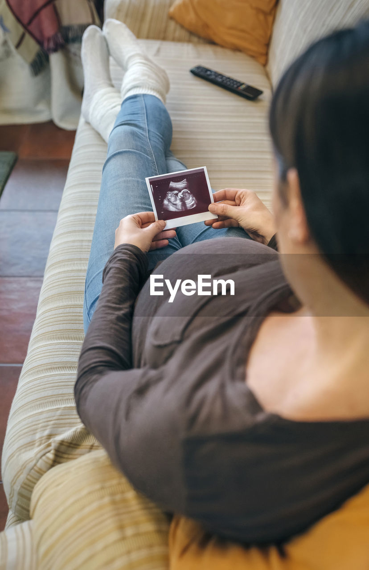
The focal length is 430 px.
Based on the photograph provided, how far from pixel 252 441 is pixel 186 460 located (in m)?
0.08

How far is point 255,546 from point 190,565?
8cm

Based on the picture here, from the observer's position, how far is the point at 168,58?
170 centimetres

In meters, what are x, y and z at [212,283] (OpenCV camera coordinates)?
(0.04, 0.00, 0.69)

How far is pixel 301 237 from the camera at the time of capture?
40 cm

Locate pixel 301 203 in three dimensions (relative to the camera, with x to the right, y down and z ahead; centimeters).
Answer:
(11, -7, 38)

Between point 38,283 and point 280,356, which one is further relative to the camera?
point 38,283

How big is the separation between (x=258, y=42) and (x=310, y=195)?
1.66 meters

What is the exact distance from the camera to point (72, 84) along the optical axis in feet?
6.72

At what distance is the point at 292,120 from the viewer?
0.37 metres

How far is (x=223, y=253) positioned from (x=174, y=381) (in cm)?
30

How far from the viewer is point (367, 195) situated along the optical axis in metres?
0.34

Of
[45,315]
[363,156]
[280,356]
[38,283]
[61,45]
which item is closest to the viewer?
[363,156]

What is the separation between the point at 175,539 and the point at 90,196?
0.93 meters

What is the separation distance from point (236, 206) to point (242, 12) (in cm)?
111

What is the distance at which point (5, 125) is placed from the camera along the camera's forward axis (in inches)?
81.9

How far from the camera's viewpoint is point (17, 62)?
196 cm

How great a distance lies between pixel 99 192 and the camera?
4.09 ft

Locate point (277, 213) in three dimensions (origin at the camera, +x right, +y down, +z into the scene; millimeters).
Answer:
(98, -75, 448)

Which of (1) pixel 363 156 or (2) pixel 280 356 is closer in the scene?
(1) pixel 363 156

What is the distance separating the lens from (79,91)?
2.08m

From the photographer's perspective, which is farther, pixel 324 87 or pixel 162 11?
pixel 162 11

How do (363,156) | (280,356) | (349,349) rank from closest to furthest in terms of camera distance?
1. (363,156)
2. (349,349)
3. (280,356)
